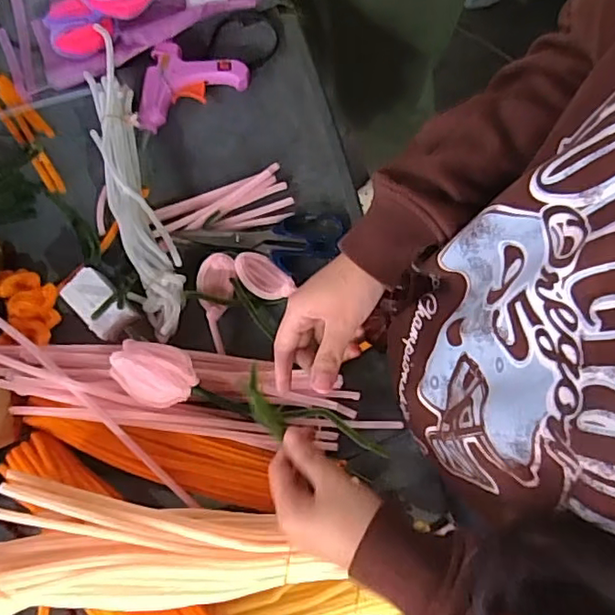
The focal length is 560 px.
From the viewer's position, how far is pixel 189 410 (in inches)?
20.43

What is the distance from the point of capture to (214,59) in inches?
23.73

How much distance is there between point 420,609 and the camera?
338 mm

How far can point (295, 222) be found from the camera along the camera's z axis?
59.4cm

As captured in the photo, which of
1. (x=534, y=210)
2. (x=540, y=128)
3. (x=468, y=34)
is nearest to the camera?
(x=534, y=210)

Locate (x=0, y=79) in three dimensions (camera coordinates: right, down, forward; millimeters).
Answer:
(-336, -250, 619)

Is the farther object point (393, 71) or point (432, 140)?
point (393, 71)

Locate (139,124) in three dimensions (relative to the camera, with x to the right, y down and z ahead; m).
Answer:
(-0.175, -0.190, 0.588)

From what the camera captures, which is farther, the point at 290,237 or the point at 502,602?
the point at 290,237

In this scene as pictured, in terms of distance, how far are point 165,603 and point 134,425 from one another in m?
0.151

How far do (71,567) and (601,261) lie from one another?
0.409 m

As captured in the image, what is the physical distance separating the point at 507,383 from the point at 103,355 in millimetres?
373

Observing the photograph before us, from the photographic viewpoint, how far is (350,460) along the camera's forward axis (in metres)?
0.536

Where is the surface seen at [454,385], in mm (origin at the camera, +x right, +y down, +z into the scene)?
(98, 52, 377)

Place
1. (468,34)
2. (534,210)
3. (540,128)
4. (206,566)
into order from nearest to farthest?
(534,210), (540,128), (206,566), (468,34)

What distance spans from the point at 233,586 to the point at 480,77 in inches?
60.88

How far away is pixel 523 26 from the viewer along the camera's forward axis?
5.020ft

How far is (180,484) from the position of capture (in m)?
0.497

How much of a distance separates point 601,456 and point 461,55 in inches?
61.42

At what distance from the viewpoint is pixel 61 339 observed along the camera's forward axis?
1.823 feet

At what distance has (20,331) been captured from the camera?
1.759ft

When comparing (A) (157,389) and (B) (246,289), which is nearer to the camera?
(A) (157,389)

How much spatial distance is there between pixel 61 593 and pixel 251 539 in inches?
5.70
